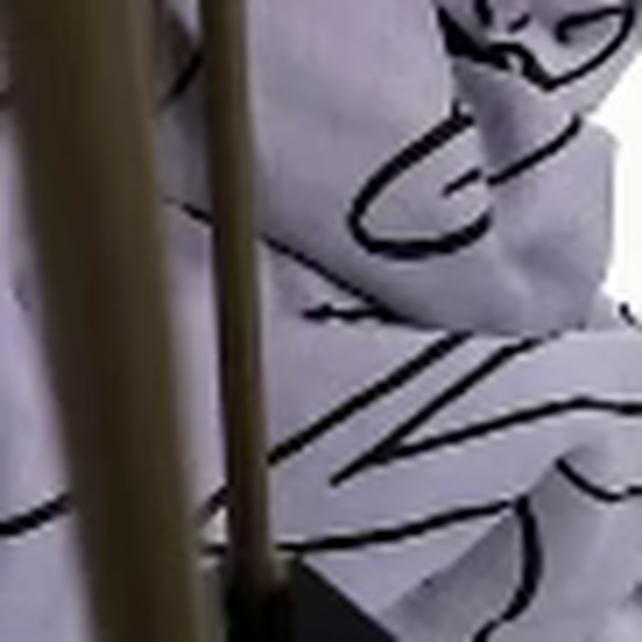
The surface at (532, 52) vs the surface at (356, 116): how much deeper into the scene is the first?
3.6 cm
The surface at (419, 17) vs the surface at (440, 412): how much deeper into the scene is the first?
4.1 cm
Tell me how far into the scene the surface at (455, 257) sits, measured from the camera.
23.9 cm
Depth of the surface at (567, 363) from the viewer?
21.9 cm
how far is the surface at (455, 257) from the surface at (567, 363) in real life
2.8 cm
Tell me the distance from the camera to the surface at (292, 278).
22.6 cm
